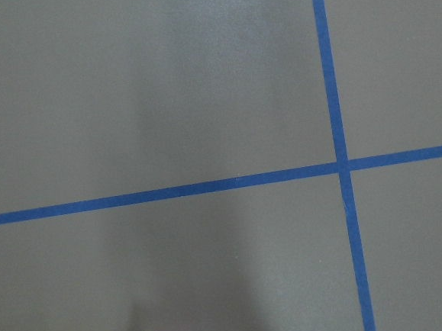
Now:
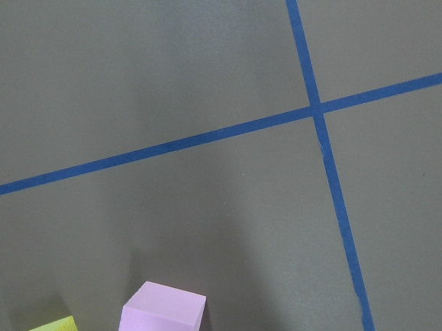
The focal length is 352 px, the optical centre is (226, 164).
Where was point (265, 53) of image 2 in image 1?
[293, 100]
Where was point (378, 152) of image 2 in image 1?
[405, 218]
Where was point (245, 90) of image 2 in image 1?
[268, 138]
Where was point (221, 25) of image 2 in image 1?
[249, 67]
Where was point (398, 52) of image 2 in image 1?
[434, 113]
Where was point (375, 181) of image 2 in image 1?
[400, 248]
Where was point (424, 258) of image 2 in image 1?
out of view
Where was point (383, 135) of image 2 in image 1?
[412, 199]
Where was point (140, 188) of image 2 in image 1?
[147, 233]
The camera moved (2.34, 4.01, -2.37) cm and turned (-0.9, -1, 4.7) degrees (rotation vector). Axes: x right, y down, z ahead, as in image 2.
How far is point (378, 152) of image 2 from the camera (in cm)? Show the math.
Match in image 1: (405, 218)
Lens distortion: small
With the camera's turn undone = (405, 218) rotated by (0.9, 1, -4.7) degrees = (416, 198)
Parallax in y = 198 − 152 = 46 px
Pixels from centre = 198 − 164 = 34 px
Depth = (focal length × move down − pixels from centre × move ahead) ÷ parallax = (352 × 4.01 − 34 × (-2.37)) ÷ 46 = (1411.52 − (-80.58)) ÷ 46 = 1492.1 ÷ 46 = 32.4 cm
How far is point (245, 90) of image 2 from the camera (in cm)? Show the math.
Match in image 1: (268, 138)
Lens distortion: small
With the camera's turn undone = (268, 138) rotated by (0.9, 1, -4.7) degrees = (272, 129)
Parallax in y = 129 − 90 = 39 px
Pixels from centre = 129 − 164 = -35 px
Depth = (focal length × move down − pixels from centre × move ahead) ÷ parallax = (352 × 4.01 − (-35) × (-2.37)) ÷ 39 = (1411.52 − 82.95) ÷ 39 = 1328.57 ÷ 39 = 34.1 cm
